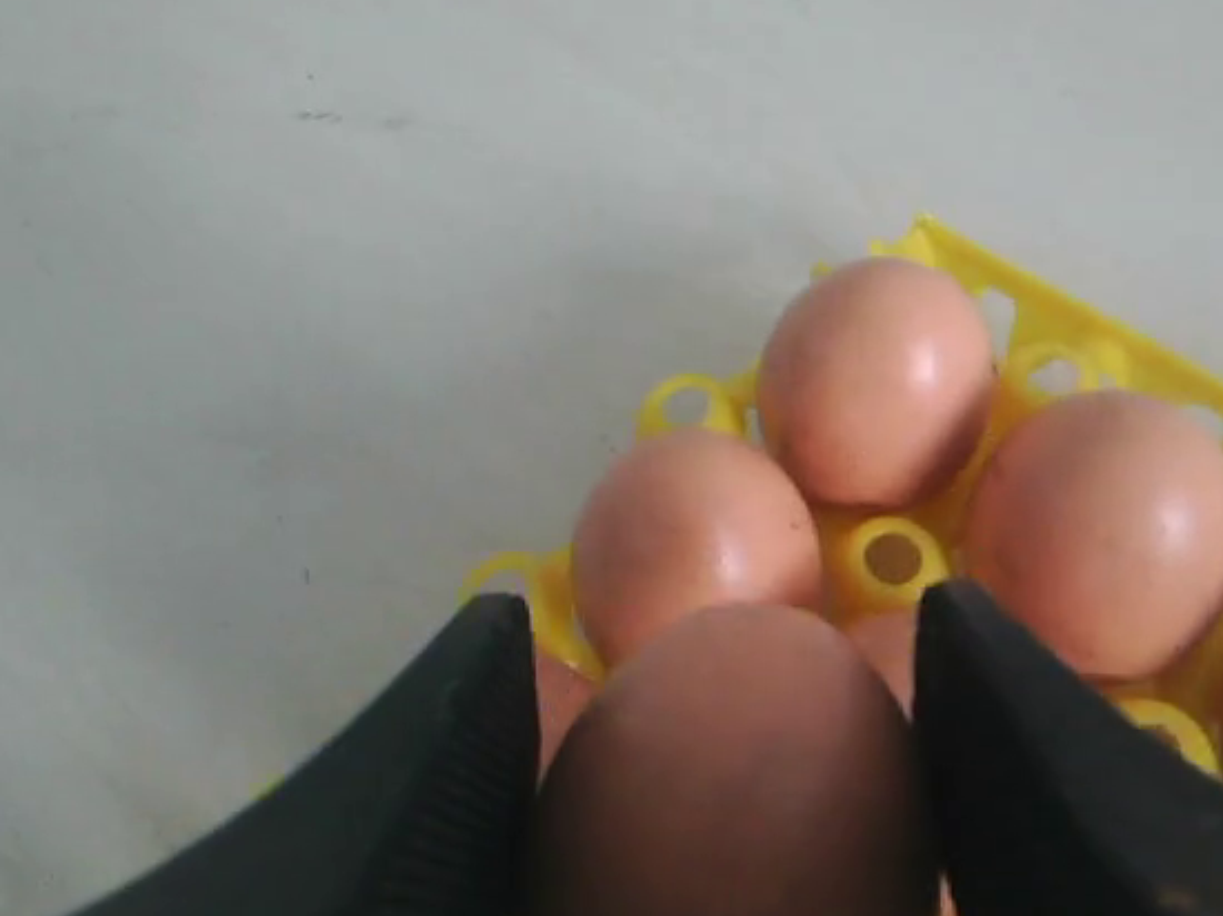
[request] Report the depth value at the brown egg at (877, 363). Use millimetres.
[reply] Approximately 179 millimetres.
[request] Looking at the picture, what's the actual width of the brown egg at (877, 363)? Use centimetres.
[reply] About 4.0 centimetres across.
